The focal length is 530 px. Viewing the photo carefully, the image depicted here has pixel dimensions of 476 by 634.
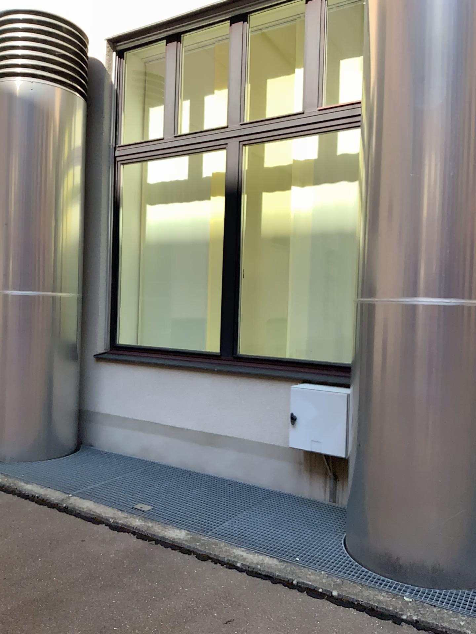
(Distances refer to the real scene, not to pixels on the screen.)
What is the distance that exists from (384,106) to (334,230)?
5.38 ft

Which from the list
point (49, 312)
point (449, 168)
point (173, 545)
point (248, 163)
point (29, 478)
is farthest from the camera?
point (248, 163)

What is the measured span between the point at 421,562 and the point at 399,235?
1520 millimetres

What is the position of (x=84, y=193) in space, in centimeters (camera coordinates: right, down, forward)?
(-139, -110, 476)

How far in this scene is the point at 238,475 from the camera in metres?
3.93

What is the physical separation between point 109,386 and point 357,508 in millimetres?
2670

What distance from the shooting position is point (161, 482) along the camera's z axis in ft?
12.2

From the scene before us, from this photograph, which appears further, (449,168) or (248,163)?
(248,163)

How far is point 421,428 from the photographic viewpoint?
2.44 m

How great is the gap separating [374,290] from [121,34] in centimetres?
354

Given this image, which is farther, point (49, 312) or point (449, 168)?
point (49, 312)

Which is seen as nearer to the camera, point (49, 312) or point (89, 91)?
point (49, 312)

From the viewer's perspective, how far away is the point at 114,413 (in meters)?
4.63

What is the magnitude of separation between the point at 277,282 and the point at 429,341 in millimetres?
2090

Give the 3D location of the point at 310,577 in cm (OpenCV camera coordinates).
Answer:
(33, 123, 250)

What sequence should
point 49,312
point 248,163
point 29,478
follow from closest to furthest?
point 29,478 < point 49,312 < point 248,163

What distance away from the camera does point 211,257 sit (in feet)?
15.6

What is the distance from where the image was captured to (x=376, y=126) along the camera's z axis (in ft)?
8.41

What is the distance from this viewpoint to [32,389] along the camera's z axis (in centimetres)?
421

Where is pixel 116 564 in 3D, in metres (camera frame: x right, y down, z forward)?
(-0.61, 1.24, 2.63)

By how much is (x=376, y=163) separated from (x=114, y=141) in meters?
3.03

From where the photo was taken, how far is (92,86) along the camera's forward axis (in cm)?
462

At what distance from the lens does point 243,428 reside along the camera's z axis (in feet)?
12.9
